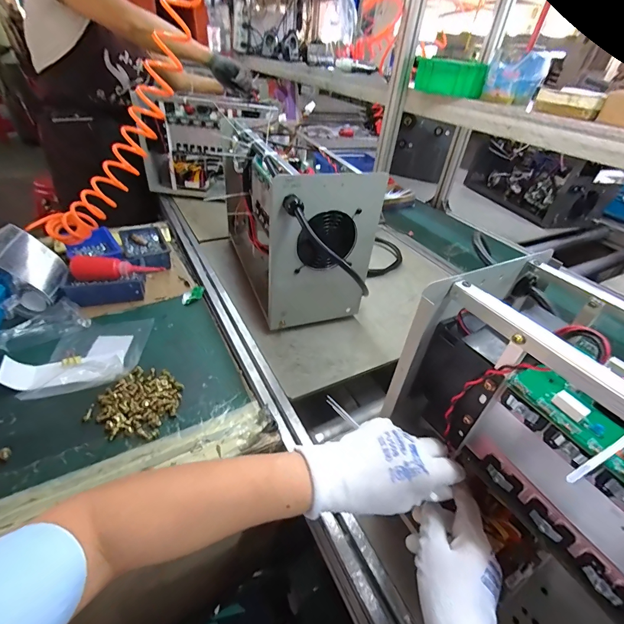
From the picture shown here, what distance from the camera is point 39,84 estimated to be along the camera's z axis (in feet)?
3.602

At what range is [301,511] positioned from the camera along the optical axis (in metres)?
0.291

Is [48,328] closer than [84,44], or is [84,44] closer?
[48,328]

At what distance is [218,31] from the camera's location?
6.120 feet

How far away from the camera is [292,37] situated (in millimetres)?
1847

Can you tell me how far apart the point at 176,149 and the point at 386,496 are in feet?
4.171

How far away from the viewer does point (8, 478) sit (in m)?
0.415

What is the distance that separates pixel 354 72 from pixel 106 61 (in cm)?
98.2

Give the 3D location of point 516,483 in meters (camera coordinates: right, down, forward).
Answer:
(0.189, 0.158, 0.307)

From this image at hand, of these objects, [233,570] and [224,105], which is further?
[224,105]

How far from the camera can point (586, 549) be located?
0.267 metres

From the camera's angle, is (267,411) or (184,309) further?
(184,309)

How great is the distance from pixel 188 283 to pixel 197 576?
589 millimetres

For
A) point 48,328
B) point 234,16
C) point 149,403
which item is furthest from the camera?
point 234,16

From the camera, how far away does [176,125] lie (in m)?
1.126

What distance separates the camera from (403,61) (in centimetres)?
96.1

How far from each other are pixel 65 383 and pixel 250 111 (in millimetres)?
1010

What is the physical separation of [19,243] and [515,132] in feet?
3.477

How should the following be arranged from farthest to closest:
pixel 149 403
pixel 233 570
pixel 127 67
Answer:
pixel 127 67 > pixel 233 570 > pixel 149 403

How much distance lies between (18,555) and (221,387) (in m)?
0.327

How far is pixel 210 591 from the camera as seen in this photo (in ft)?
2.350

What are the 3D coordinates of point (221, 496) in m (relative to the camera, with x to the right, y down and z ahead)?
(-0.076, 0.154, 0.278)

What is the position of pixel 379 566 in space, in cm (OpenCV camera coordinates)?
(7.8, 29.5, 38.7)
